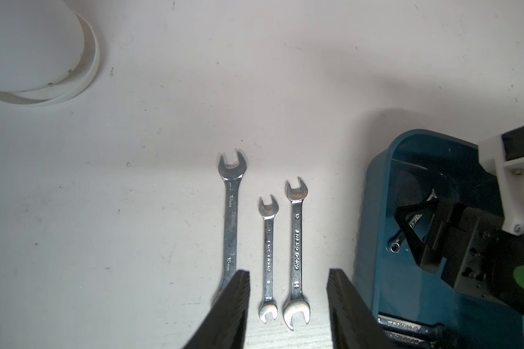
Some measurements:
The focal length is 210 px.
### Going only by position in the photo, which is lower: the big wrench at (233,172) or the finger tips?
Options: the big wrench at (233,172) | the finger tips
the finger tips

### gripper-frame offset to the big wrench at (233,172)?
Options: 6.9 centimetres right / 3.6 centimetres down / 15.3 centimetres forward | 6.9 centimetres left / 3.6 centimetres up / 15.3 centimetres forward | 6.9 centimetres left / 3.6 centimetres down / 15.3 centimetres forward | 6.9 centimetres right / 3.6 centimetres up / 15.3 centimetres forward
6.9 centimetres left / 3.6 centimetres down / 15.3 centimetres forward

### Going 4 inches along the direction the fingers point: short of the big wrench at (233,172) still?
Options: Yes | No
Yes

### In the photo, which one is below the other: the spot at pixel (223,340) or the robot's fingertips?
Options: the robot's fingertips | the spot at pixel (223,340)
the spot at pixel (223,340)

